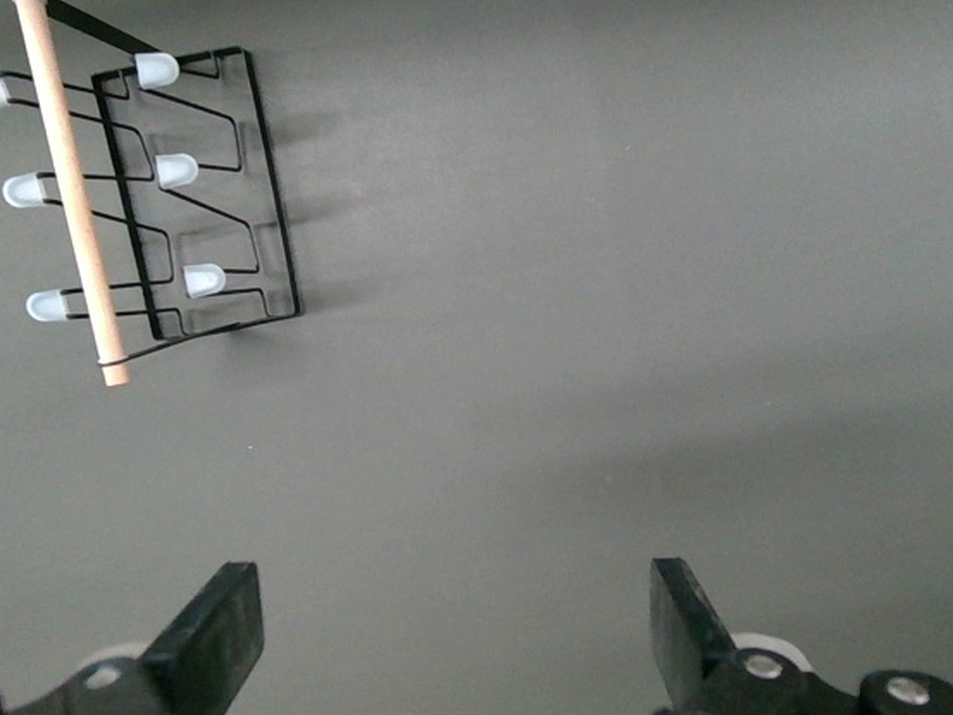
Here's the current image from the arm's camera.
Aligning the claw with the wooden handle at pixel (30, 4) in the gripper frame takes 266 mm to the left and 246 mm up.
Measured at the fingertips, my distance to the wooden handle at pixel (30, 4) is 438 mm.
